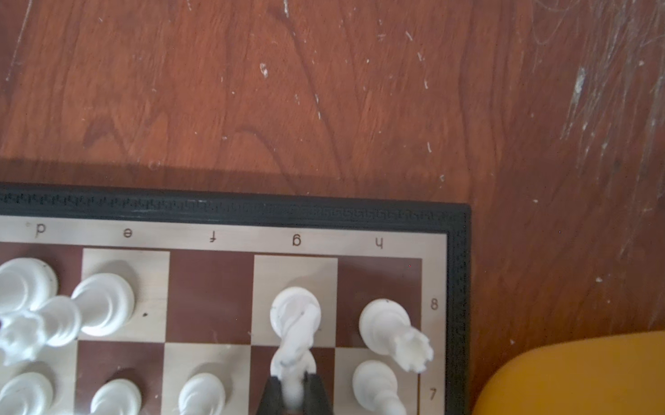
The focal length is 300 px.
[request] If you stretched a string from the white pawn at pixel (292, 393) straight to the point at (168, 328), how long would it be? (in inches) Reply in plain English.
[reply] Somewhere around 2.0 inches.
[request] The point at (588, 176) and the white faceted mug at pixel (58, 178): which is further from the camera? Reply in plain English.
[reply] I can't spot any white faceted mug.
